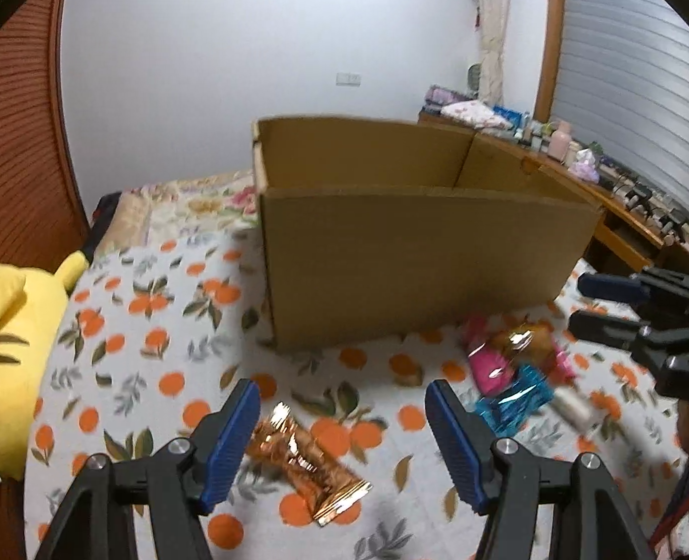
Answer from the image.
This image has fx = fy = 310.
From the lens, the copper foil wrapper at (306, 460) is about 13.7 centimeters away.
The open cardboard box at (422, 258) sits 18.2 centimeters from the camera.
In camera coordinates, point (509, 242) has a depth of 19.5 centimeters.
